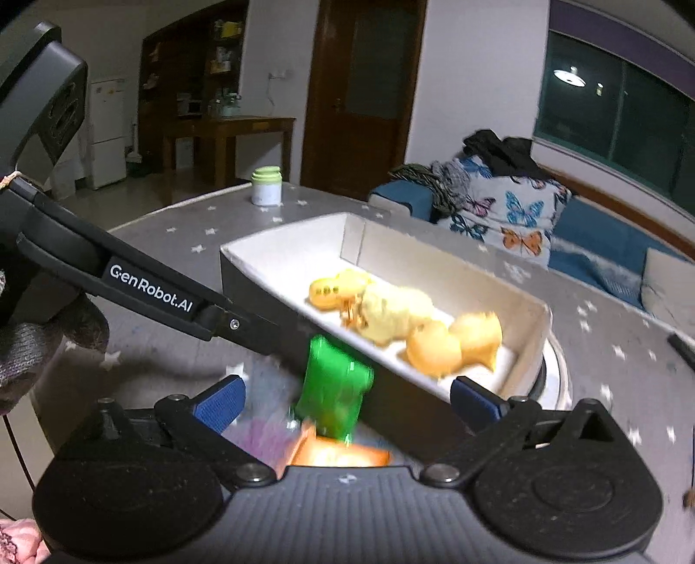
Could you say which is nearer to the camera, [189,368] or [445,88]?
[189,368]

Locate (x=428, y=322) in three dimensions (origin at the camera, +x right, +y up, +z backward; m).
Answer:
(0.070, -0.019, -0.272)

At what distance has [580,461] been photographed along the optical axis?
48 mm

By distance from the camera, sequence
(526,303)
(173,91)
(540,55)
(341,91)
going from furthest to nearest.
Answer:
(173,91)
(341,91)
(540,55)
(526,303)

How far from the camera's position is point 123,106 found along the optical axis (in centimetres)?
278.1

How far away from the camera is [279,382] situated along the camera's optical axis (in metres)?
0.260

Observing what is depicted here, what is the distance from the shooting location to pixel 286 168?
2.517 m

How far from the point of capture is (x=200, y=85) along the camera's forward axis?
10.046ft

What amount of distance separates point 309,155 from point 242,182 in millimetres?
888

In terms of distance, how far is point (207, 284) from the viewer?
367 mm

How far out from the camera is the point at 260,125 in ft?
6.672

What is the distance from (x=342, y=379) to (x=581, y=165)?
8.248 ft

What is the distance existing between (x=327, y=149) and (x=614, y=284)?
228.7cm

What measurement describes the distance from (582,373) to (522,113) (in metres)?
1.864

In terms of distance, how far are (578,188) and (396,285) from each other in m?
2.057

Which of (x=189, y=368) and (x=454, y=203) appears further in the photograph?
(x=454, y=203)

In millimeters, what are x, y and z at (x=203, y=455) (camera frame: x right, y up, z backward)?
(-32, -35, -62)

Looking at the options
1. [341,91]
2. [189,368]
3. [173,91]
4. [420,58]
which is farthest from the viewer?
[173,91]

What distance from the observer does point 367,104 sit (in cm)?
212.5

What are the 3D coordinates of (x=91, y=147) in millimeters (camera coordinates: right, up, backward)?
(-3172, 1902, -2692)

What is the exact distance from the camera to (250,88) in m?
2.323

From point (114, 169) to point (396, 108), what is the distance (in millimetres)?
3543

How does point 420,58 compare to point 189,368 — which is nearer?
point 189,368
